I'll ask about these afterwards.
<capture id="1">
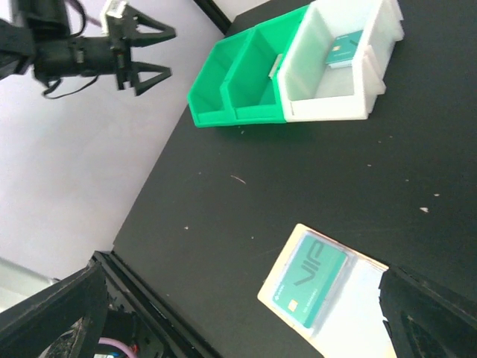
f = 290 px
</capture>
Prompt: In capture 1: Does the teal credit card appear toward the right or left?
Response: right

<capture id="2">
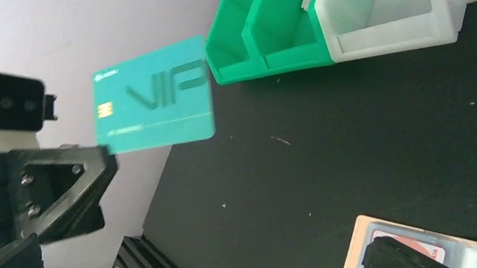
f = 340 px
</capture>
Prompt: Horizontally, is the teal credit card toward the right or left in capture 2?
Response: left

